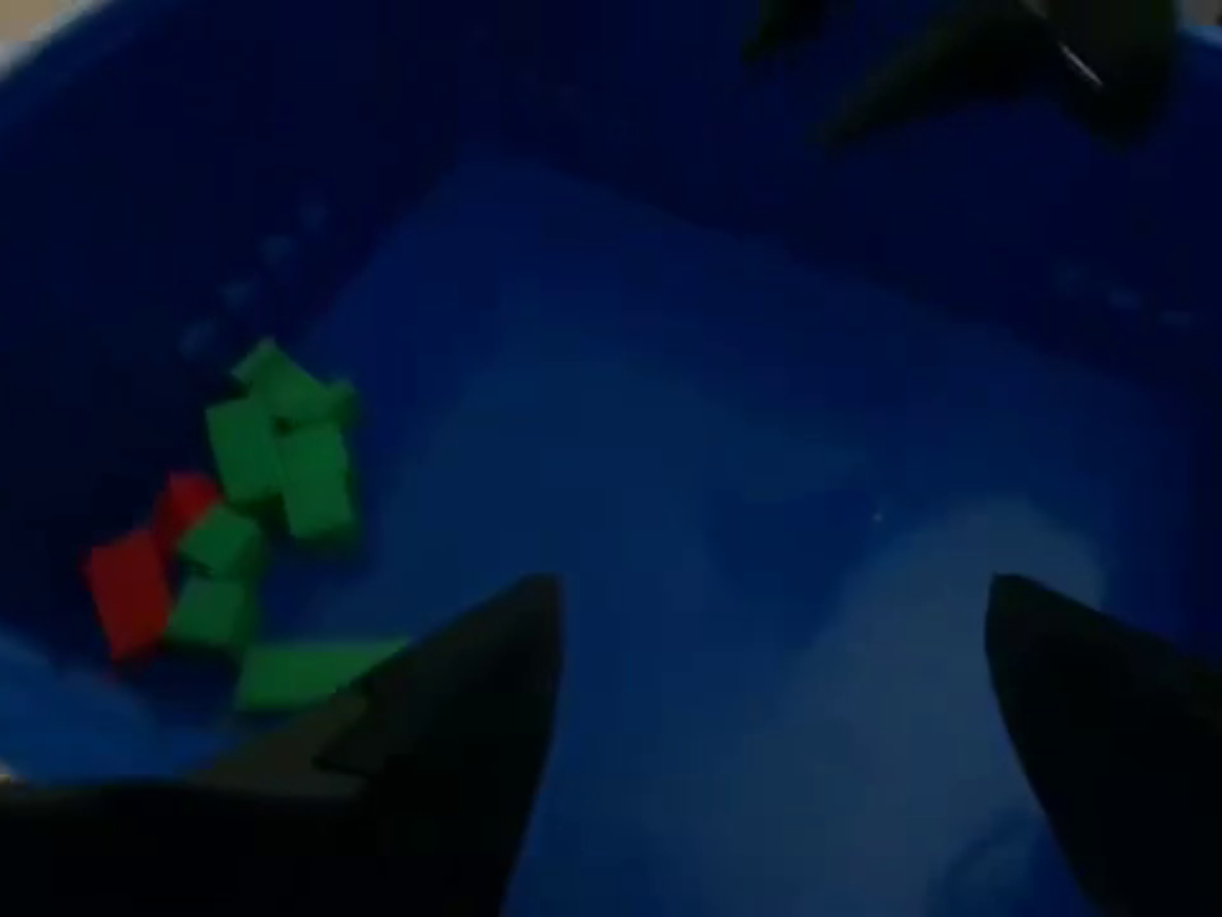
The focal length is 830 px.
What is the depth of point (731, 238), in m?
0.55
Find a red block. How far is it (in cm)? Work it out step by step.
Position in the image: (123, 569)
Opposite edges: (97, 605), (167, 582)
Size in the image = √((167 − 97)² + (605 − 582)²) = 74 px
Real size ≈ 3.2 cm
Distance from the camera = focal length × real size ÷ size in the image = 830 × 3.2 ÷ 74 = 35.9 cm
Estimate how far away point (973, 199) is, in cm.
45.5
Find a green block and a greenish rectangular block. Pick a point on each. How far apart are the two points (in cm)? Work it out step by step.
Green block: pixel (225, 543), depth ≈ 38.7 cm
Greenish rectangular block: pixel (212, 622), depth ≈ 36.7 cm
Gap across the image ≈ 3.4 cm
Depth gap = 38.7 − 36.7 = 2.0 cm
Total distance = √(gap across the image² + depth gap²) = √(3.4² + 2.0²) = 3.9 cm
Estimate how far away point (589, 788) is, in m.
0.37
